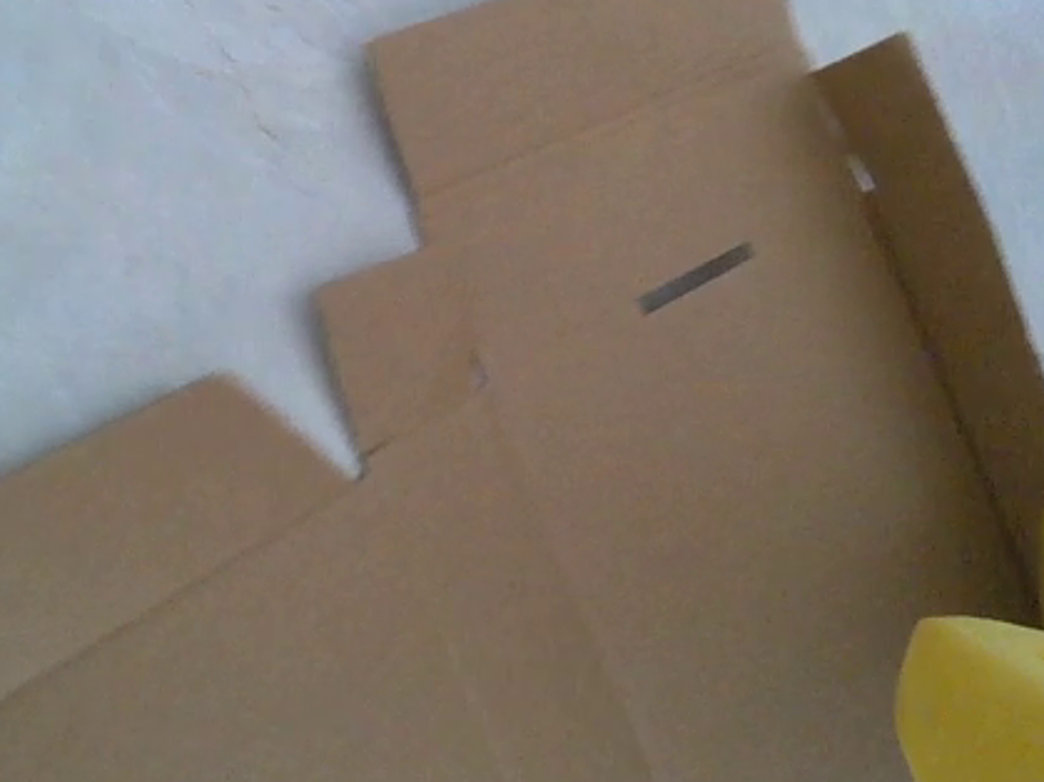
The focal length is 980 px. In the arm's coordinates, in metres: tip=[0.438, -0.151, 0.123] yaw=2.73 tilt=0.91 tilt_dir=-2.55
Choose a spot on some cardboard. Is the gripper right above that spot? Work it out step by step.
Cardboard: at (664, 529)
Going straight down, the gripper lands at: (80, 628)
Error right in the image ≈ 0.141 m
Error up in the image ≈ 0.020 m
Image right, in the arm's axes = (cos(yaw), sin(yaw)) = (cos(2.73), sin(2.73)) = (-0.916, 0.400)
Image up, in the arm's axes = (-sin(yaw), cos(yaw)) = (-0.400, -0.916)
Move = error right × image right + error up × image up = 0.141 × (-0.916, 0.400) + 0.020 × (-0.400, -0.916) = (-0.137, 0.038) m
Goal = tip + move = (0.438, -0.151) + (-0.137, 0.038) = (0.301, -0.113) m
Distance to move = √((-0.137)² + 0.038²) = 0.142 m
Lined up (within 0.02 m)? 0.142 ≥ 0.02, so no
